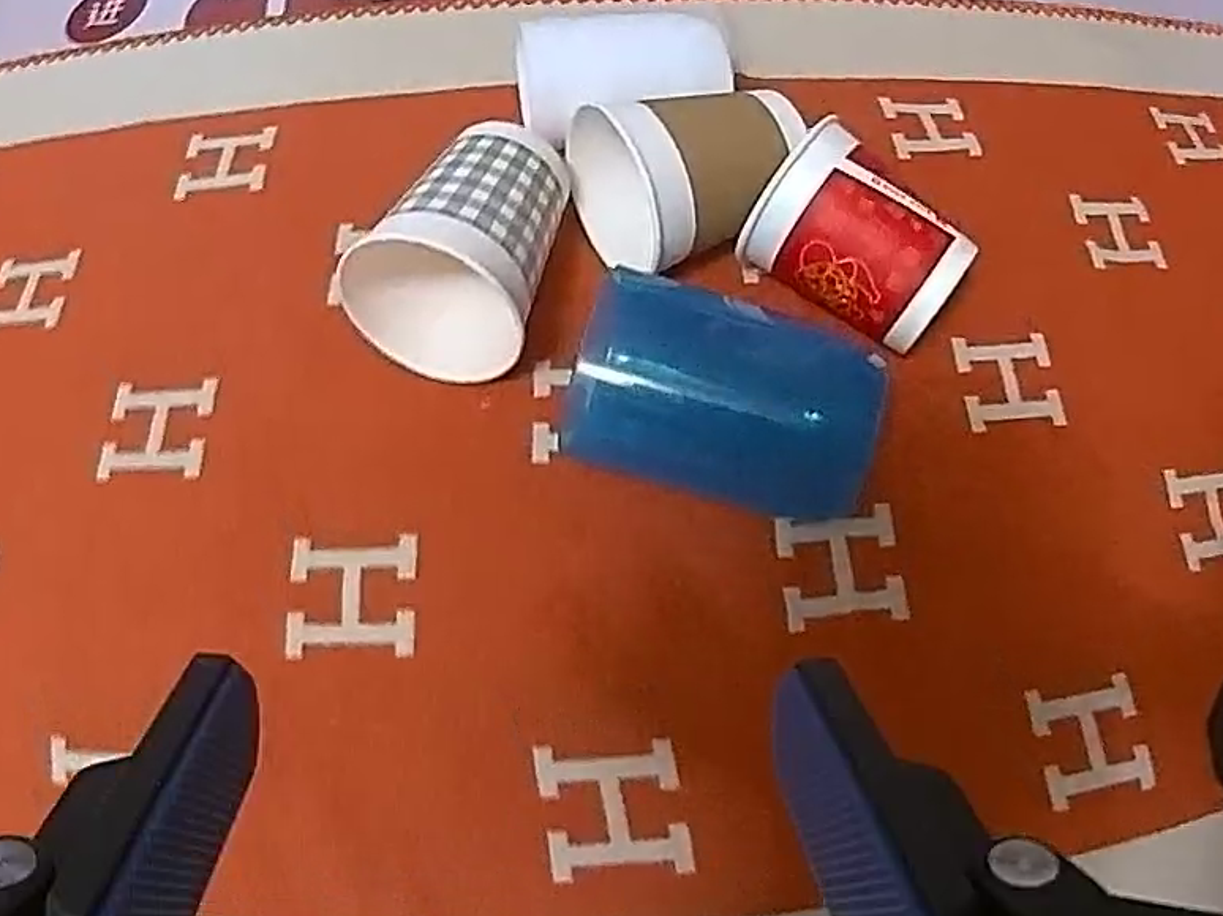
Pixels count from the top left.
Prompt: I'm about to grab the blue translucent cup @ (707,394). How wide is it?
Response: 2.7 in.

